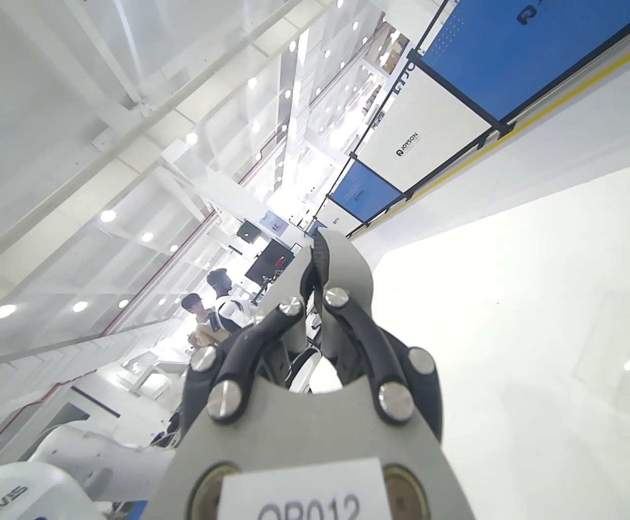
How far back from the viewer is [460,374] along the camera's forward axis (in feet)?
1.10

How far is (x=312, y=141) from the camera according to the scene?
5.85 m

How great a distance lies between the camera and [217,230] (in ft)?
18.42

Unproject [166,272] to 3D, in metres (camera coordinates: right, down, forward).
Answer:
(-3.888, 0.675, 5.169)

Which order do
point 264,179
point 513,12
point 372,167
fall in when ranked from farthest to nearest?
point 264,179 → point 372,167 → point 513,12

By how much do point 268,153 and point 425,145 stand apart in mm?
4339

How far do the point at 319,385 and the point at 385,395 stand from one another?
0.79m

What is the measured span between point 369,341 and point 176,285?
6993 millimetres

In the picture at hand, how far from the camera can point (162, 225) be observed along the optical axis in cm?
452.4

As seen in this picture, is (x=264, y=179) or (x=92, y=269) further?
(x=264, y=179)

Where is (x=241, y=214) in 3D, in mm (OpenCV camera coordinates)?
(-1671, -546, 4102)

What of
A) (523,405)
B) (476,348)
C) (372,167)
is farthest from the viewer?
(372,167)

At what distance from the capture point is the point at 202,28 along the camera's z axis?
314.1 centimetres

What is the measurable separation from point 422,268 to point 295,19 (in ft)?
16.43

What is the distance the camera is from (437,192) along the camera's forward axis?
2601mm

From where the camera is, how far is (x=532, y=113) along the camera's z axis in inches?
72.62

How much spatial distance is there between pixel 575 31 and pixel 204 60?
4.31m

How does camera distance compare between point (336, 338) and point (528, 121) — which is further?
point (528, 121)

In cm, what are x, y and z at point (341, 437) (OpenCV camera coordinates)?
(0.2, 4.4, 5.0)

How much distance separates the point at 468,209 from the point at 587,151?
2.393 feet

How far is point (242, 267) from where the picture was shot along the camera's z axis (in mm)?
5685

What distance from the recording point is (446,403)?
0.33 m

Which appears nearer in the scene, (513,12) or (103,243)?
(513,12)
